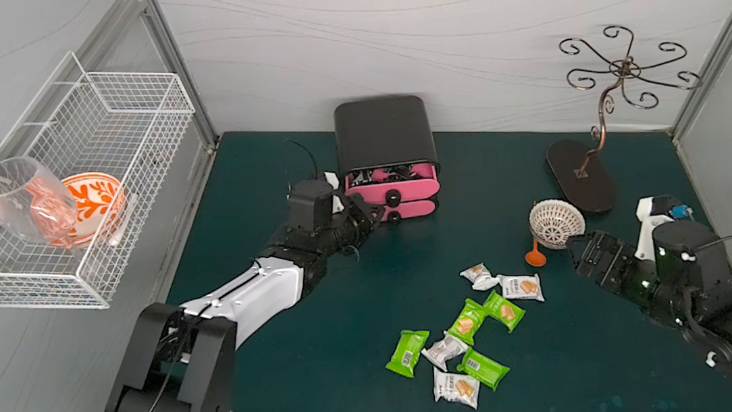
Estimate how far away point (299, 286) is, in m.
0.653
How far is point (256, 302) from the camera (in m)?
0.551
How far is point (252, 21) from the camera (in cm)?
103.1
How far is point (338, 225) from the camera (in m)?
0.774
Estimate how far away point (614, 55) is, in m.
0.947
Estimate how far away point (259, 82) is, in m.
1.163
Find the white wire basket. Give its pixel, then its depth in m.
(89, 159), 0.763 m
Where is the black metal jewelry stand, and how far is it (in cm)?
(591, 191), 111.0 cm
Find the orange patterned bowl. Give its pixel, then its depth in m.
(100, 199), 0.688 m
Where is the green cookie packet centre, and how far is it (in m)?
(466, 326), 0.907 m
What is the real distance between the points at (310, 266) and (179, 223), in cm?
61.3
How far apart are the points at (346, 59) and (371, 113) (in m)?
0.147
